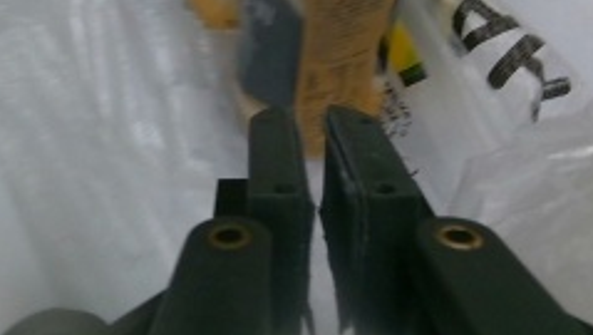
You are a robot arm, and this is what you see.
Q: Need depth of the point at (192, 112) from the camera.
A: 8.5 in.
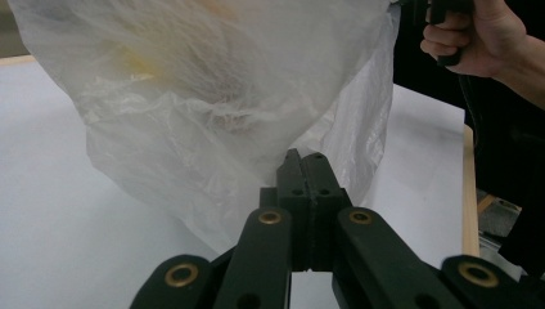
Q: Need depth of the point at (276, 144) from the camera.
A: 5.0 in.
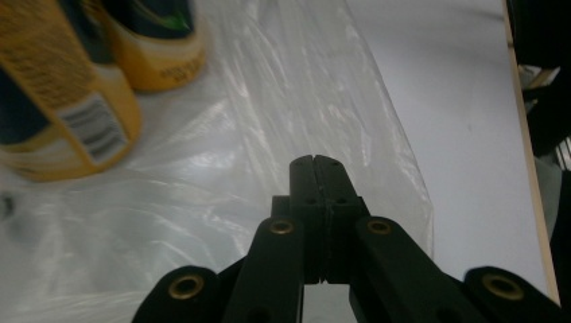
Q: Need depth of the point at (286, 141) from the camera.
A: 6.4 in.
